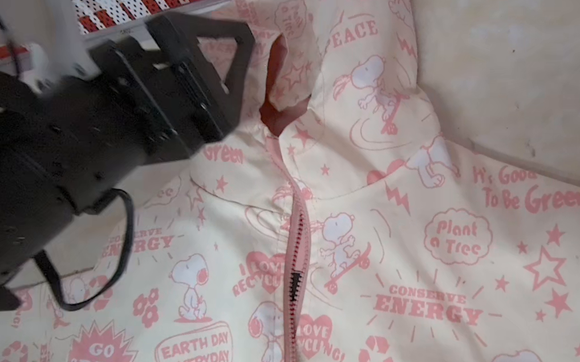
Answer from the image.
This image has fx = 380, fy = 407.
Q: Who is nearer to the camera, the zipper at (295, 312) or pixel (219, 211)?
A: The nearer one is the zipper at (295, 312).
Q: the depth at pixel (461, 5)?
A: Somewhere near 334 millimetres.
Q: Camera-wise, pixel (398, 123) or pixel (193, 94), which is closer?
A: Pixel (193, 94), by the look of it.
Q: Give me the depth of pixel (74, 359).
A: Roughly 354 millimetres from the viewpoint.
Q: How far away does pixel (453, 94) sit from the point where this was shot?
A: Close to 303 millimetres.
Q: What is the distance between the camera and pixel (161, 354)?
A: Depth: 322 millimetres.
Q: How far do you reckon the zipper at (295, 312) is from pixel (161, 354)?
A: About 118 millimetres, straight-line.
